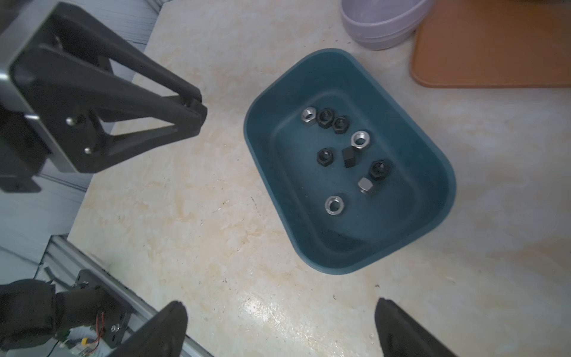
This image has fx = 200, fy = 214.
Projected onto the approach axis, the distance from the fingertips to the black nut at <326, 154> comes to 22 cm.
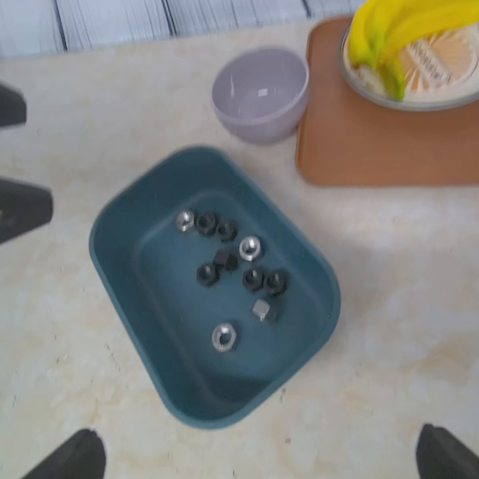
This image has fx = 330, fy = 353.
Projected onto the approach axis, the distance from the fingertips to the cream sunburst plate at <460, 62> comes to 36 cm.
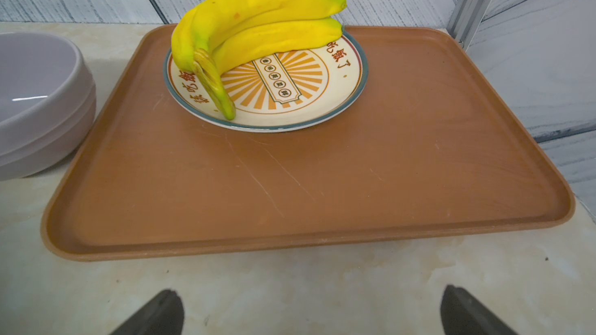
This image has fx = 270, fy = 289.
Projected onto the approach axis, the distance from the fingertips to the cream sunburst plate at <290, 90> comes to 20 cm.
